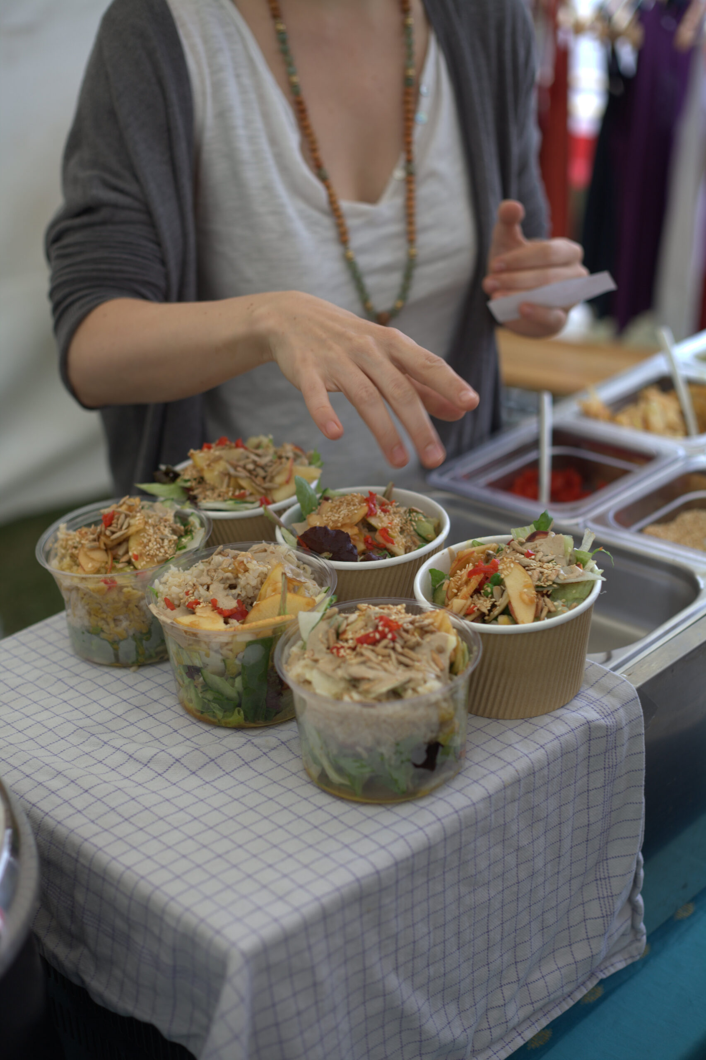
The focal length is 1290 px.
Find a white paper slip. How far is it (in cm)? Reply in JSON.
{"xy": [552, 295], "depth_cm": 110.3}
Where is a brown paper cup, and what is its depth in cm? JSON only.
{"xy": [525, 657], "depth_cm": 77.1}
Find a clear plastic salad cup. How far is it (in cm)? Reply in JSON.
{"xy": [383, 725], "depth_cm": 70.6}
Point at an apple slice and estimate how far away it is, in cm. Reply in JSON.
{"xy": [519, 591], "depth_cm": 77.7}
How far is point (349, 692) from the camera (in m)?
0.712
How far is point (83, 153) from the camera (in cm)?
103.8
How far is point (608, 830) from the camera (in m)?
0.823
